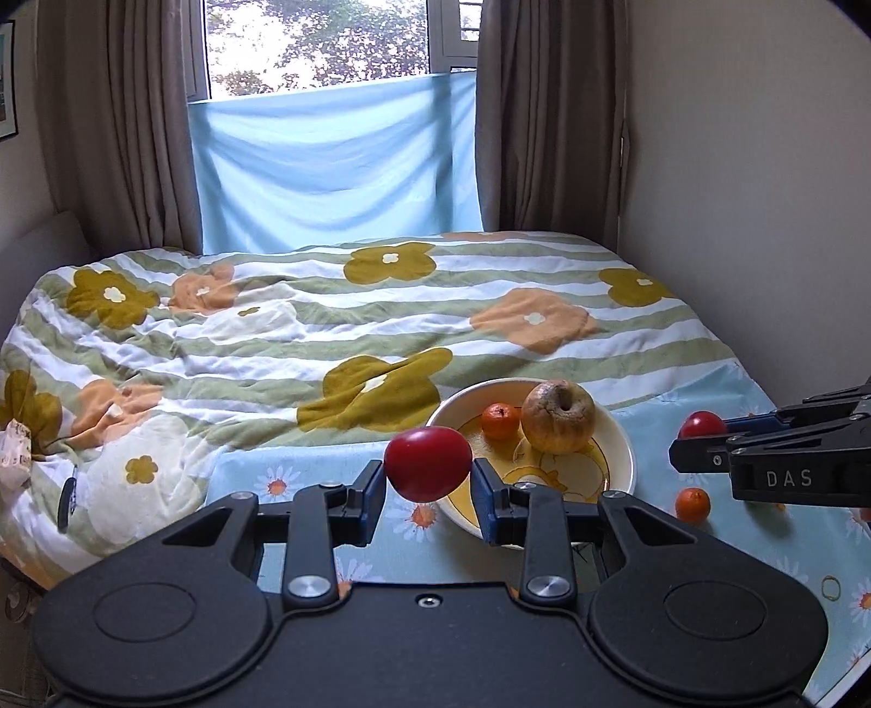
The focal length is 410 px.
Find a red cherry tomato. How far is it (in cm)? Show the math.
Pixel: (428, 463)
Edge pixels: (422, 427), (435, 500)
Span in the image = √((435 - 422)² + (500 - 427)²) = 74 px
Real span ≈ 2.7 cm
Distance from the camera = focal length × real span / span in the image = 410 × 2.7 / 74 = 15.0 cm
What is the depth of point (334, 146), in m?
1.312
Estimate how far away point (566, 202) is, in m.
1.398
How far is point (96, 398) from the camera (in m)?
0.699
